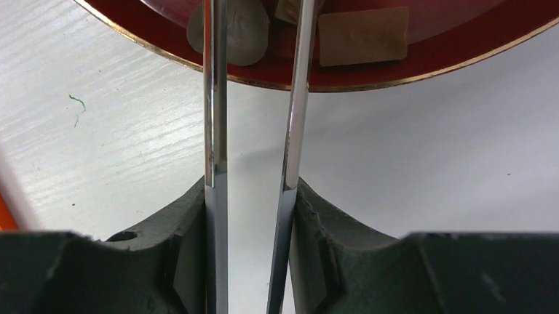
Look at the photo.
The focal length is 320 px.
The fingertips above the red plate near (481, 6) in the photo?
Nope.
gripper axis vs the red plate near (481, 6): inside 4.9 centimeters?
Nope.
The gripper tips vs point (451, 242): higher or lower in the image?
Higher.
